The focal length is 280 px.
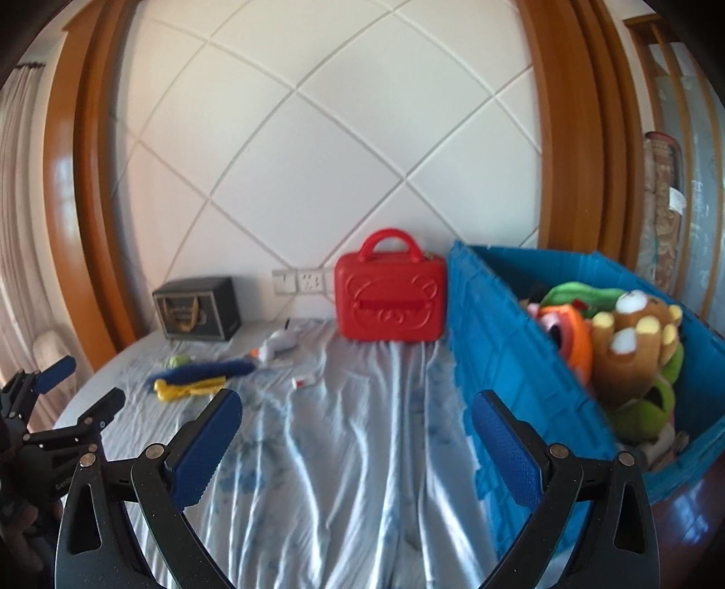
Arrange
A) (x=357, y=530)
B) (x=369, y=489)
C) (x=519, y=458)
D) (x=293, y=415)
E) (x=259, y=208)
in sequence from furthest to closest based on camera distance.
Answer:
(x=259, y=208) → (x=293, y=415) → (x=369, y=489) → (x=357, y=530) → (x=519, y=458)

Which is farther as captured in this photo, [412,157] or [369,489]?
[412,157]

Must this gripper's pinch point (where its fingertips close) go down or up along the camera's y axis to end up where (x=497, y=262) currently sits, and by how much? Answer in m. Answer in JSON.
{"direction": "up", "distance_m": 0.141}

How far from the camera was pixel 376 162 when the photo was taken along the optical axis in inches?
27.58

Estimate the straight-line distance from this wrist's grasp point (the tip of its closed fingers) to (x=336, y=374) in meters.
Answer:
0.535

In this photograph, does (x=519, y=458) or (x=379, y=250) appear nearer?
(x=519, y=458)

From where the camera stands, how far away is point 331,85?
59.6 centimetres

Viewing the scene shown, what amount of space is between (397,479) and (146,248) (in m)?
1.043

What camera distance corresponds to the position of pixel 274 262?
82.5cm

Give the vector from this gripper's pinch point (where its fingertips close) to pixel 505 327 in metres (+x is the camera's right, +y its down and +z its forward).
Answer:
(0.154, -0.018, 0.134)

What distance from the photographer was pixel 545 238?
0.678m

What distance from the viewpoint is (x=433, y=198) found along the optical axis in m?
0.741

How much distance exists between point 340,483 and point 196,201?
2.811 feet

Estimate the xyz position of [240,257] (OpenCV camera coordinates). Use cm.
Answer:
(-36.7, -16.3, 81.6)

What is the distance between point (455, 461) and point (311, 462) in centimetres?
24.5

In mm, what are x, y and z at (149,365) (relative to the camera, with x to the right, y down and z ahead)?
(-640, 174, 677)

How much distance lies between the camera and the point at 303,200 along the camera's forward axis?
2.451 ft

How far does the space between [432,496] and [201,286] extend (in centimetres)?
80.1

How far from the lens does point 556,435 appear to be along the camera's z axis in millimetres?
141

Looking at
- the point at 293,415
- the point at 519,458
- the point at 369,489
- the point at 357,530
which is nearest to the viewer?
the point at 519,458

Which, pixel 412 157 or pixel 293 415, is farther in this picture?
pixel 412 157

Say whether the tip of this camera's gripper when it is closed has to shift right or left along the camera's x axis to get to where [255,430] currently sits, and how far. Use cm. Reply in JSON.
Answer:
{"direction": "left", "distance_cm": 20.2}

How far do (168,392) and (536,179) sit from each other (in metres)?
1.213

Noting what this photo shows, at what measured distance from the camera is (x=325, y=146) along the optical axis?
2.228ft

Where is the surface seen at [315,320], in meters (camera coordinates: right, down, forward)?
(-0.134, 0.035, 0.895)

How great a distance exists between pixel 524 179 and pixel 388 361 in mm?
703

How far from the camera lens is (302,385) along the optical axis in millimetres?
608
